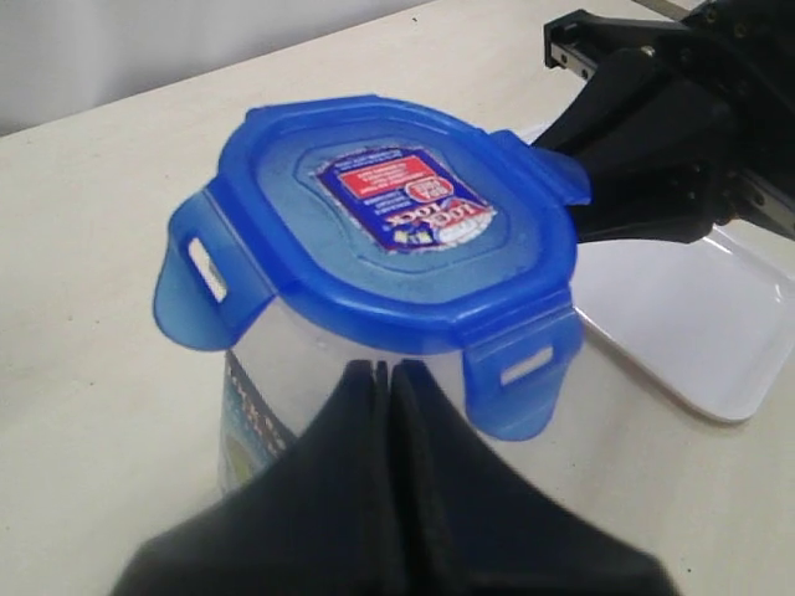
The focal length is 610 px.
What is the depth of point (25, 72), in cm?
39.1
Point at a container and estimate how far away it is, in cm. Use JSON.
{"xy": [374, 229], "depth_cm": 13.5}
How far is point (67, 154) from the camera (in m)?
0.397
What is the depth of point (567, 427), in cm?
32.8
